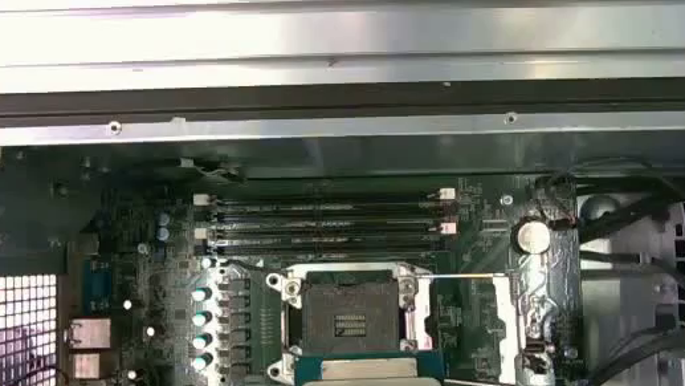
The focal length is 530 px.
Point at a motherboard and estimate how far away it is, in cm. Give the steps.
Location: (213, 281)
Edge pixels: (71, 326), (579, 320)
Span in the image = √((579 - 71)² + (326 - 320)²) = 508 px
Physical span ≈ 30.1 cm
Distance from the camera = focal length · physical span / span in the image = 530 · 30.1 / 508 = 31.4 cm
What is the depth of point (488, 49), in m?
0.349
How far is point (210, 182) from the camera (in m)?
0.331
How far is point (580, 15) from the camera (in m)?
0.349
